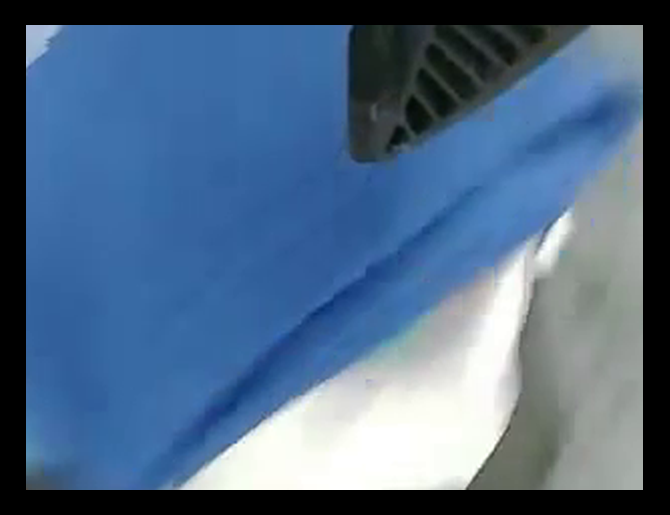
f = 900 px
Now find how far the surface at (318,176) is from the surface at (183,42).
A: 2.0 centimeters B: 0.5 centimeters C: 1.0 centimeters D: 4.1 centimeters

D

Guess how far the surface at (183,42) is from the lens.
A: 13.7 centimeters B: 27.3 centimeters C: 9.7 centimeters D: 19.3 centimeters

D

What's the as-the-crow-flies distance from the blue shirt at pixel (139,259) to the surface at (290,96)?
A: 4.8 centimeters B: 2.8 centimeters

A

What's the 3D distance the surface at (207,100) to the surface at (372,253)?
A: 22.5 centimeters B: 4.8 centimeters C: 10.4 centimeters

B

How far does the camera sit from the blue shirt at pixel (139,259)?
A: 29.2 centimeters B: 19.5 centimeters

B

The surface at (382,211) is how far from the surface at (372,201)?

0.3 centimeters.

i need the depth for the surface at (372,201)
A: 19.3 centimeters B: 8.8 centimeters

A

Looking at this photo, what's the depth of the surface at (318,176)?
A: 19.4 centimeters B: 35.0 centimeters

A

